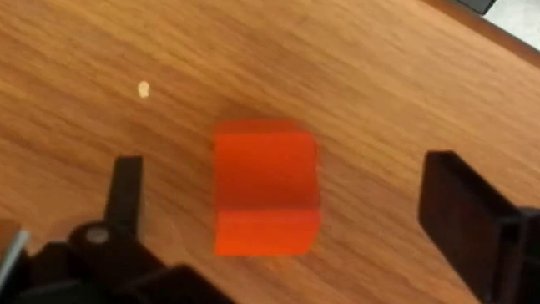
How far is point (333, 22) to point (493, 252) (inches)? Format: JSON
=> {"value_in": 4.2}
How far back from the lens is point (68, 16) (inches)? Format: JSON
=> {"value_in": 8.0}
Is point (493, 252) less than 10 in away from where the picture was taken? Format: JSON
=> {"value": true}
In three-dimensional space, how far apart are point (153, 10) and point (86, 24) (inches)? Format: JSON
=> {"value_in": 0.9}
